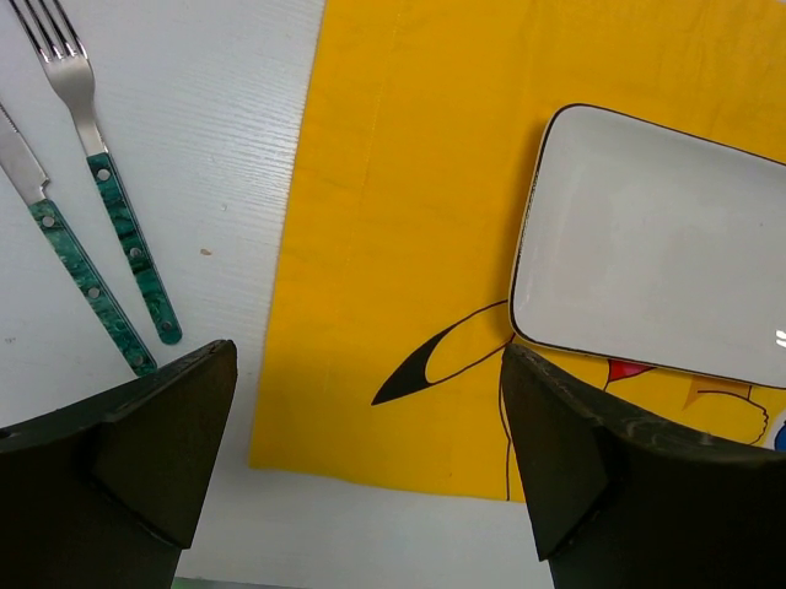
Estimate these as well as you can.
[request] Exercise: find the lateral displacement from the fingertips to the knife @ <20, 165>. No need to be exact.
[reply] Left 20 centimeters
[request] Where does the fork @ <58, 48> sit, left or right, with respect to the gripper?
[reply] Left
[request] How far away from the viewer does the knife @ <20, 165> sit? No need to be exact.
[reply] 27 centimeters
